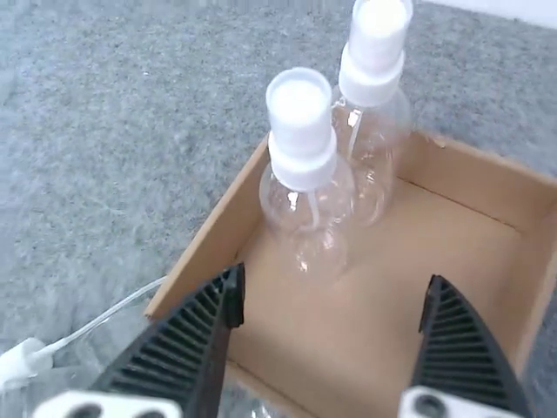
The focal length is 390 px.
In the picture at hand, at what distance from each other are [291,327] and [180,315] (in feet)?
0.422

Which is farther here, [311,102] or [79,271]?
[79,271]

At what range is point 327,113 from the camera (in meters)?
0.107

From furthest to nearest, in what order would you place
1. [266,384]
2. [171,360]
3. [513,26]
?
1. [513,26]
2. [266,384]
3. [171,360]

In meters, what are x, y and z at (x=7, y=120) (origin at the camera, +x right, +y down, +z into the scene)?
(-0.227, -0.072, 0.318)

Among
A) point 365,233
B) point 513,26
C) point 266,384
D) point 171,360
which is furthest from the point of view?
point 513,26

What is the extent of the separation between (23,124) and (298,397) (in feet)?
0.960

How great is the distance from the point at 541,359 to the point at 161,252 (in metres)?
0.226

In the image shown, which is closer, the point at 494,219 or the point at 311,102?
the point at 311,102

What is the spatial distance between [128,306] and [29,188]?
12.6 cm

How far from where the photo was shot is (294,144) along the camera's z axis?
0.370 feet

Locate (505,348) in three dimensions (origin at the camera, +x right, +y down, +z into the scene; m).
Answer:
(0.098, 0.063, 0.178)

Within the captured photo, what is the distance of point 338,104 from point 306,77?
6.6 cm

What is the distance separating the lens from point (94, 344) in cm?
23.1

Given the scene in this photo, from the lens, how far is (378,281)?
0.231 m

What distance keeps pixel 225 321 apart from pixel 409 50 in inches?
10.78

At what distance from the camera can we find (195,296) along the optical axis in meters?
0.113

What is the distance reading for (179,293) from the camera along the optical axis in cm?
20.5

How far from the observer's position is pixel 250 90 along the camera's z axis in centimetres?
30.6

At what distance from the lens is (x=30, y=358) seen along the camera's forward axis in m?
0.227

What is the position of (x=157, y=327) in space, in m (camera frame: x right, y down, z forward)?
(-0.033, 0.030, 0.100)

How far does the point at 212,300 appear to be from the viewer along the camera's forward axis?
11.3cm
